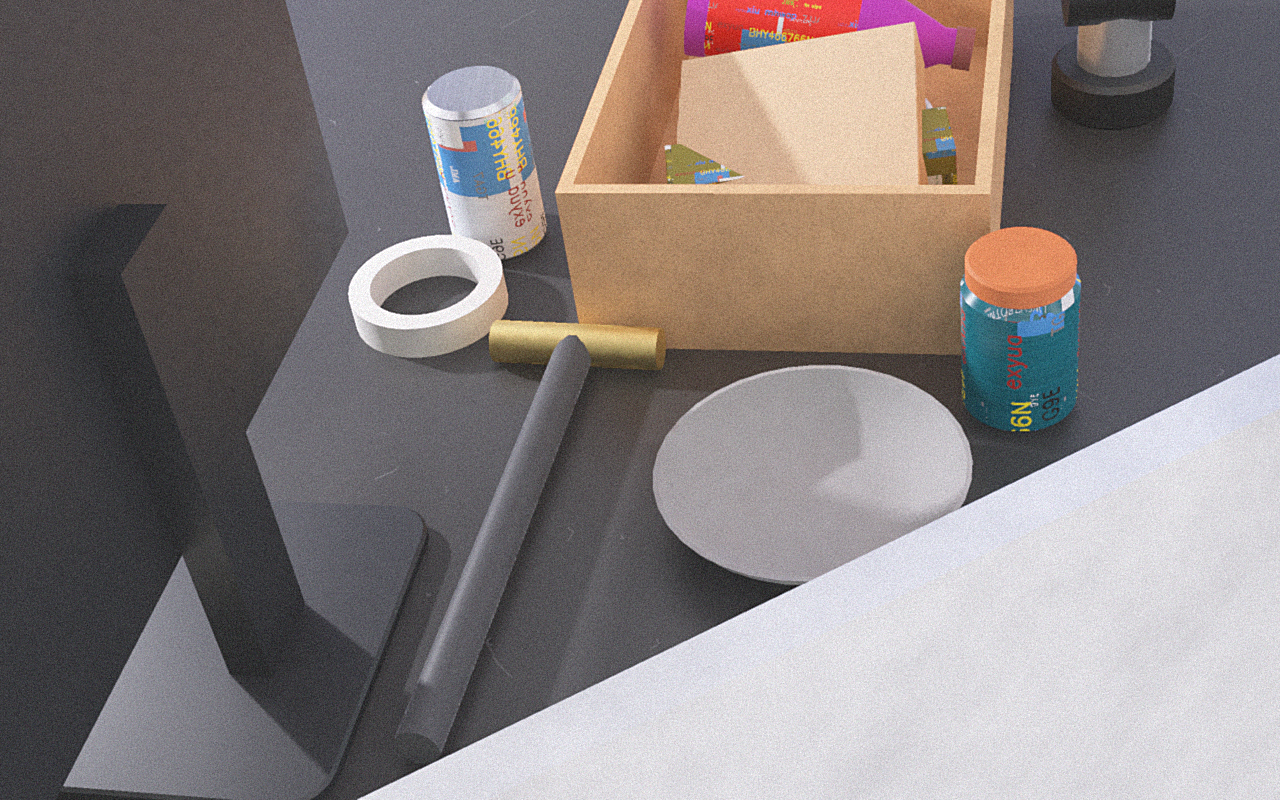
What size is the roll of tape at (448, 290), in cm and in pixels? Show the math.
True size ≈ 10.1 cm
Opposite edges: (354, 315), (503, 277)
Size in the image = √((503 − 354)² + (315 − 277)²) = 154 px
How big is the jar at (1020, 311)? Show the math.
True size ≈ 11.8 cm
Opposite edges: (1020, 227), (1020, 431)
Size in the image = 431 − 227 = 204 px
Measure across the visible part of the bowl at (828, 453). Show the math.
True size ≈ 17.5 cm
Opposite edges: (672, 530), (937, 401)
Size in the image = √((937 − 672)² + (530 − 401)²) = 295 px
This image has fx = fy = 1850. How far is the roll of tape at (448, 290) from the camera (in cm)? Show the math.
Depth = focal length × true size / size in the image = 1850 × 10.1 / 154 = 121.3 cm
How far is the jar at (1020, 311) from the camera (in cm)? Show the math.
Depth = focal length × true size / size in the image = 1850 × 11.8 / 204 = 107.0 cm
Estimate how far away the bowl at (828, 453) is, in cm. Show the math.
Depth = focal length × true size / size in the image = 1850 × 17.5 / 295 = 109.7 cm
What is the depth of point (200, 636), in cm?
102.4
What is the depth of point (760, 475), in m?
1.077
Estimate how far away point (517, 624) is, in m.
1.015
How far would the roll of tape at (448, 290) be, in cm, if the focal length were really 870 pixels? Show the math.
Depth = focal length × true size / size in the image = 870 × 10.1 / 154 = 57.1 cm
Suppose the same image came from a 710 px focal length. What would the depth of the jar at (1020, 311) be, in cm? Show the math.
Depth = focal length × true size / size in the image = 710 × 11.8 / 204 = 41.1 cm
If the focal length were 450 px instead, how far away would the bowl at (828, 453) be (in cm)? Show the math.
Depth = focal length × true size / size in the image = 450 × 17.5 / 295 = 26.7 cm
